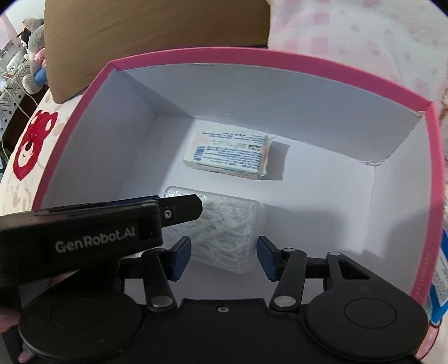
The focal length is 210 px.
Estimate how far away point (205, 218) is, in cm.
14.9
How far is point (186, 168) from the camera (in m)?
0.23
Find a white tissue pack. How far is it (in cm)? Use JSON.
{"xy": [224, 234], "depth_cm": 14.3}
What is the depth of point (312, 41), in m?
0.12
